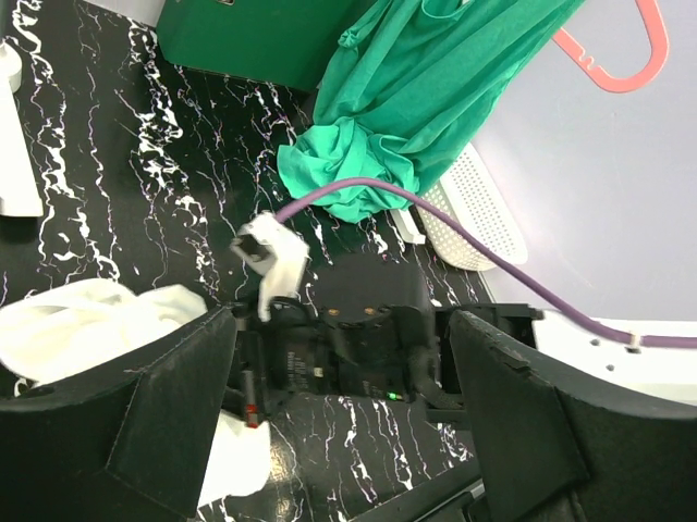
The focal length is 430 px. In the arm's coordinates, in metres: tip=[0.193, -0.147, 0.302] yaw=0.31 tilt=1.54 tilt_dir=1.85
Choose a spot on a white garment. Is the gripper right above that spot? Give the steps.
White garment: pixel (61, 332)
Where the gripper would land: (127, 469)
Offset right in the picture ~ -0.083 m
Offset up in the picture ~ 0.080 m
Picture right, in the arm's axes = (cos(yaw), sin(yaw)) = (cos(0.31), sin(0.31)) = (0.952, 0.305)
Picture up, in the arm's axes = (-sin(yaw), cos(yaw)) = (-0.305, 0.952)
Move = offset right * picture right + offset up * picture up = -0.083 * (0.952, 0.305) + 0.080 * (-0.305, 0.952) = (-0.103, 0.051) m
New position = tip + move = (0.193, -0.147) + (-0.103, 0.051) = (0.090, -0.096) m
Distance to move = sqrt((-0.103)**2 + 0.051**2) = 0.115 m
Lined up (within 0.02 m)? 0.115 >= 0.02, so no
